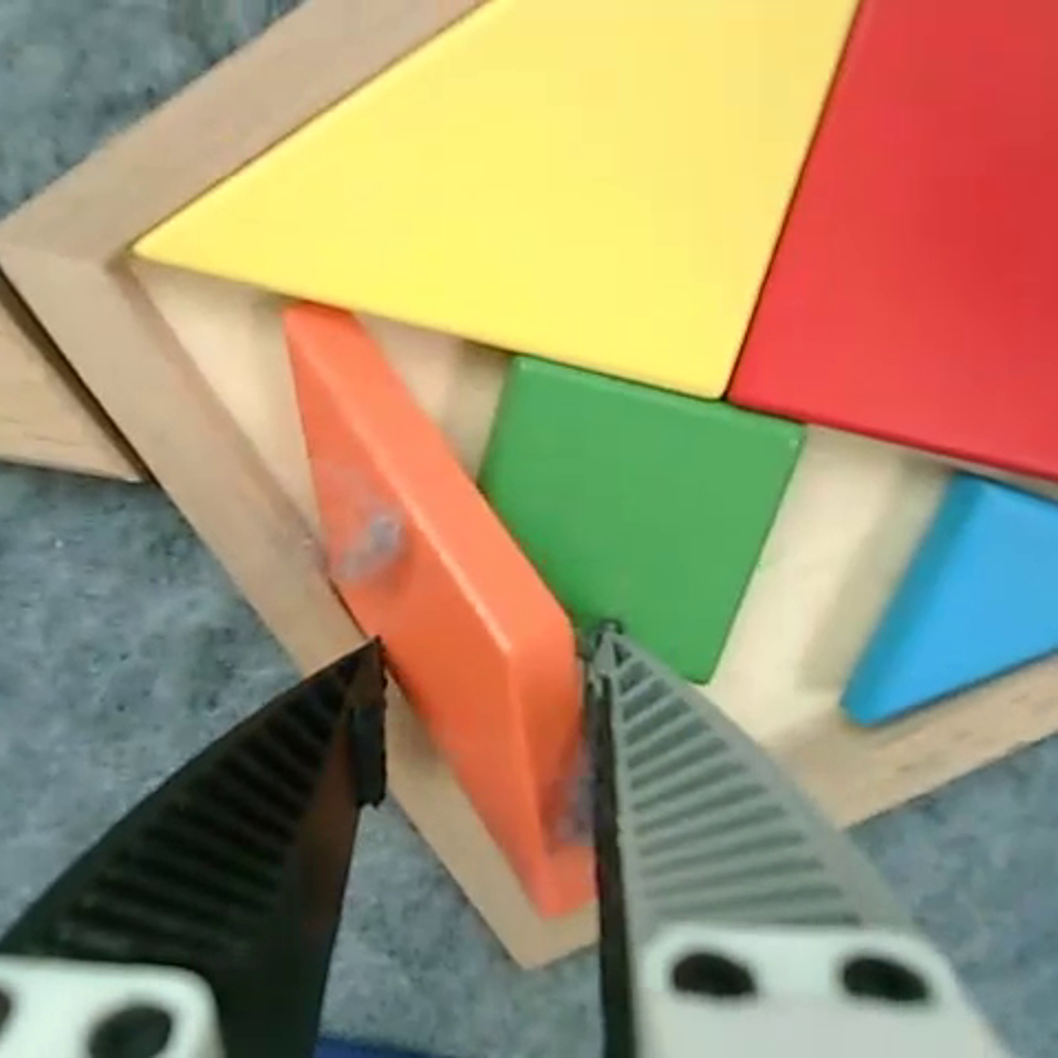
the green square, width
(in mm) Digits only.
34
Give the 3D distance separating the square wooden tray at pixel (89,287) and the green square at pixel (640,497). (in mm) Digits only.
66
